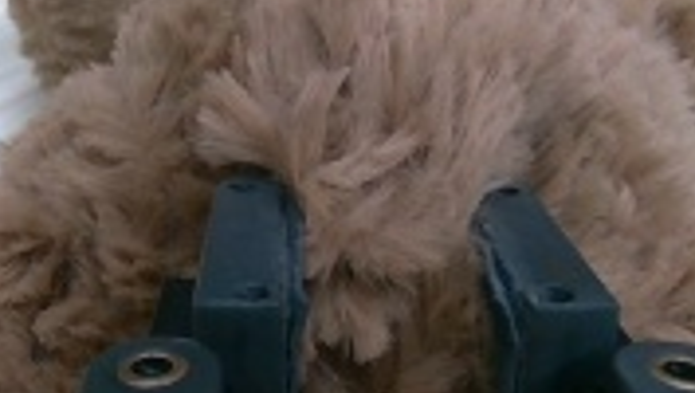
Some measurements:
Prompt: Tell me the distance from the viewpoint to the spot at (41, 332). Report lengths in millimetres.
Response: 116

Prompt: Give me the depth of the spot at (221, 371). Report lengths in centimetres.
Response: 7.0

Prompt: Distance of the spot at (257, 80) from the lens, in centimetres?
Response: 10.3

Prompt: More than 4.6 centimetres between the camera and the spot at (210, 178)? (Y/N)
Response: Y

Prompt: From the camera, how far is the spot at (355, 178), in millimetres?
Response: 98

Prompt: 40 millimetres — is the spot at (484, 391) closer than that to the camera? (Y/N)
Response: N

